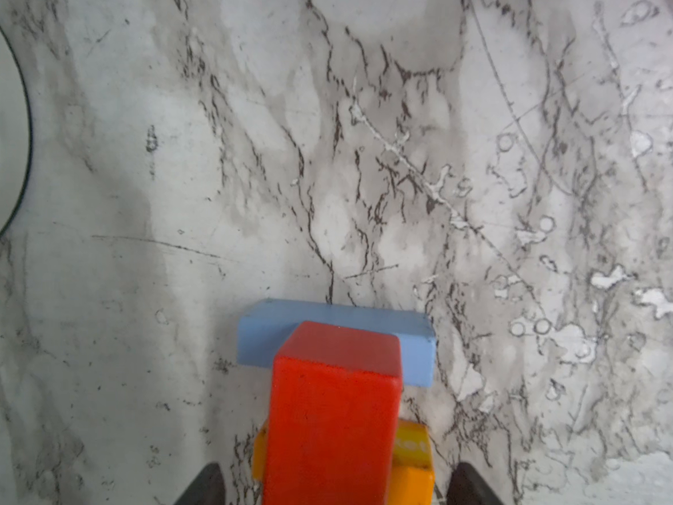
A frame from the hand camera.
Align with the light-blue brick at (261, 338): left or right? Left.
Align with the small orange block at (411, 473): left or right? Right.
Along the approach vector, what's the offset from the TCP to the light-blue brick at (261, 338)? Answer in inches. 1.4 in.
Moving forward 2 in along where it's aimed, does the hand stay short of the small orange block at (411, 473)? No.
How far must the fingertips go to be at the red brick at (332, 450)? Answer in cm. 1.5 cm.
